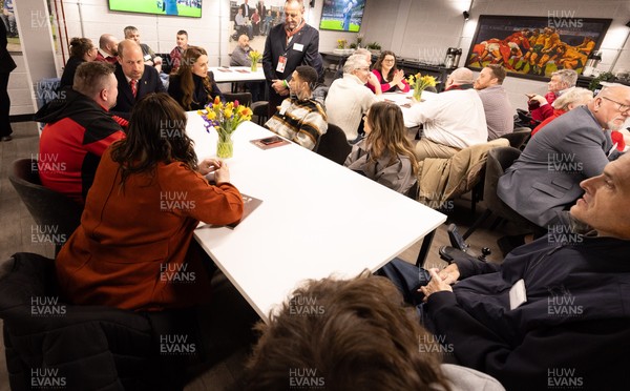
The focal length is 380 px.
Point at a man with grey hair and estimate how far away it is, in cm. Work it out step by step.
Position in the image: (564, 158)
Endpoints: (516, 210), (629, 88)
Apparent size = sqrt((629 - 516)^2 + (210 - 88)^2) = 166 px
Actual size: about 95.0 cm
Depth = focal length * actual size / apparent size = 380 * 95.0 / 166 = 217.5 cm
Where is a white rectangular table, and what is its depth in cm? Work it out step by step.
Position in the image: (302, 218)
Endpoints: (200, 226), (426, 241)
Apparent size = sqrt((426 - 200)^2 + (241 - 226)^2) = 226 px
Actual size: about 95.1 cm
Depth = focal length * actual size / apparent size = 380 * 95.1 / 226 = 159.9 cm
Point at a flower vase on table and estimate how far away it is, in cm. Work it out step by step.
Position in the image: (225, 123)
Endpoints: (223, 158), (227, 102)
Apparent size = sqrt((227 - 223)^2 + (158 - 102)^2) = 56 px
Actual size: about 29.1 cm
Depth = focal length * actual size / apparent size = 380 * 29.1 / 56 = 197.5 cm
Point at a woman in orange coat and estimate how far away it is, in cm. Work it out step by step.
Position in the image: (147, 218)
Endpoints: (113, 306), (185, 115)
Apparent size = sqrt((185 - 113)^2 + (306 - 115)^2) = 204 px
Actual size: about 73.3 cm
Depth = focal length * actual size / apparent size = 380 * 73.3 / 204 = 136.5 cm
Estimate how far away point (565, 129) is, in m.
2.120
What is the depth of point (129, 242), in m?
1.352
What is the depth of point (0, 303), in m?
1.009
